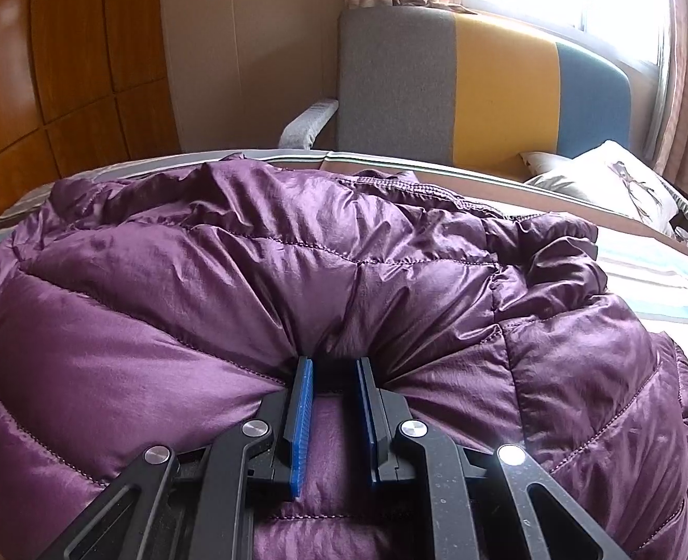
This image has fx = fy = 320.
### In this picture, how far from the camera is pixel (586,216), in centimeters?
31.1 cm.

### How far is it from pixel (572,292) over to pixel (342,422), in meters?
0.113 m.

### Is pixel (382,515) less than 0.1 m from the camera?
Yes.

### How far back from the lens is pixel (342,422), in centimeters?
10.5 cm.

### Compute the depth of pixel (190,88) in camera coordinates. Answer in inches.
49.1 in.

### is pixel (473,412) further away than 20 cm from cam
No.

